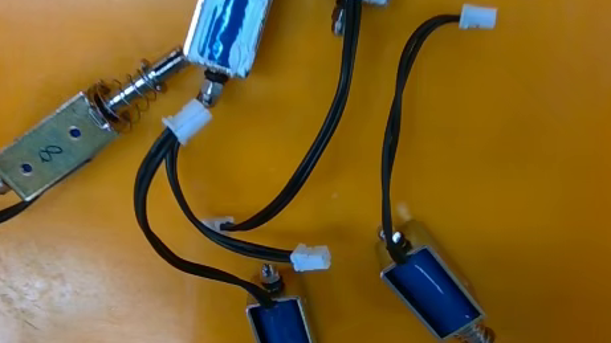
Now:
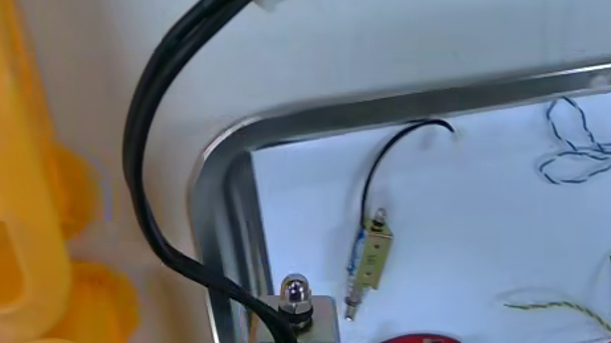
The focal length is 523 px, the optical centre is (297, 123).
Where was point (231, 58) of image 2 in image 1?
out of view
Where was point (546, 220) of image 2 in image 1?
out of view
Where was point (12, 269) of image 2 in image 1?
out of view
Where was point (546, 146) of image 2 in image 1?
out of view
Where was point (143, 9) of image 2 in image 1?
out of view
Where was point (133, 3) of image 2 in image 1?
out of view
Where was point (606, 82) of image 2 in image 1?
out of view
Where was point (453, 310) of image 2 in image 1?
out of view
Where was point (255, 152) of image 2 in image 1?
out of view
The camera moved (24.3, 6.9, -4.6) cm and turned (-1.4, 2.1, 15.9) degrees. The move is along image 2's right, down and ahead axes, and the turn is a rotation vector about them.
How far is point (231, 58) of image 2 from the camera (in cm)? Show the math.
In image 1: out of view, so can't triangulate
Depth ~ 23.0 cm
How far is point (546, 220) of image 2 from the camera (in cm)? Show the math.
In image 1: out of view, so can't triangulate
Depth ~ 27.2 cm
